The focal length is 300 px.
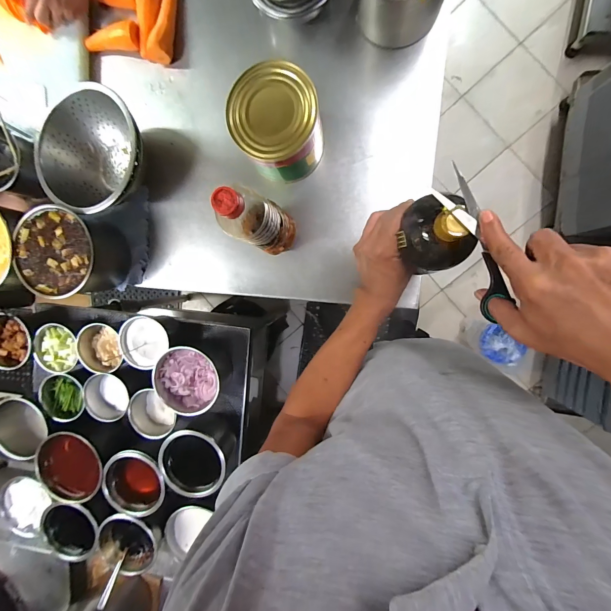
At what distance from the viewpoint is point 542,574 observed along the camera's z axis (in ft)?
0.546

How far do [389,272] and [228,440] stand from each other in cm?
63.2

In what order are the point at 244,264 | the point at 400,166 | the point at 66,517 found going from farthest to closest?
the point at 66,517 → the point at 244,264 → the point at 400,166

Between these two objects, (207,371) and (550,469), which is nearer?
(550,469)

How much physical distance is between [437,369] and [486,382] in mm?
51

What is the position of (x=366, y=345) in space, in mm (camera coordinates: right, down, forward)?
(88, 58, 432)

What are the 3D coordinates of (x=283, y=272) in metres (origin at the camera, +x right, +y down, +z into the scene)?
(-0.046, -0.072, 0.642)

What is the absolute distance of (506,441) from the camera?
25.3cm

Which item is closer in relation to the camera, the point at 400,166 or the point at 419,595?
the point at 419,595

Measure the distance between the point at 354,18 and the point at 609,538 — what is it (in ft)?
2.560

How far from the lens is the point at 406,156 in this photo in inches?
22.75

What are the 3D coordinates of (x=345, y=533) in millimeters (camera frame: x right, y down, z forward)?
(28, 159, 207)

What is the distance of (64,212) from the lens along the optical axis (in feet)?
1.840

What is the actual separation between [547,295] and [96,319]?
0.942m

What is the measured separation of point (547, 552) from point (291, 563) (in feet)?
0.524

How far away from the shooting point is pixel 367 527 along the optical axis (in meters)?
0.206

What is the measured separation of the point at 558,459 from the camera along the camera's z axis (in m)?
0.235

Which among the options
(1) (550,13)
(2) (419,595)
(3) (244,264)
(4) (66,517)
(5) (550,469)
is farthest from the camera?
(1) (550,13)

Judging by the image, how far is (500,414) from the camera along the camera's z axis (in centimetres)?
28.3

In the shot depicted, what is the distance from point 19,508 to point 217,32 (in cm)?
128.1

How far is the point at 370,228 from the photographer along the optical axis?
1.387 ft

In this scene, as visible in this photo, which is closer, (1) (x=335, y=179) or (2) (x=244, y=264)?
(1) (x=335, y=179)

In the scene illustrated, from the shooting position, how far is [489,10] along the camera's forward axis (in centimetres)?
127.3
